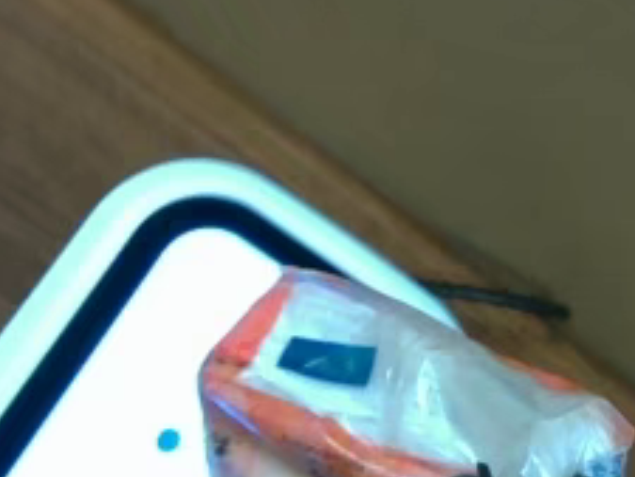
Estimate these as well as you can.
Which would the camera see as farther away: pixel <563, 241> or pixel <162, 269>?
Pixel <563, 241>.

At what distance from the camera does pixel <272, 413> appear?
~4.5 in.

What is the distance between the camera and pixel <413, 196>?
~12.4 in.

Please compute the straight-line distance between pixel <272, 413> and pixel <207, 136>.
~7.7 in.

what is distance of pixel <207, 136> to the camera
~11.8 in.

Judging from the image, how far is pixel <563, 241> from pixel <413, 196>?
~2.1 in.

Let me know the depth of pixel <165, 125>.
~11.6 in.

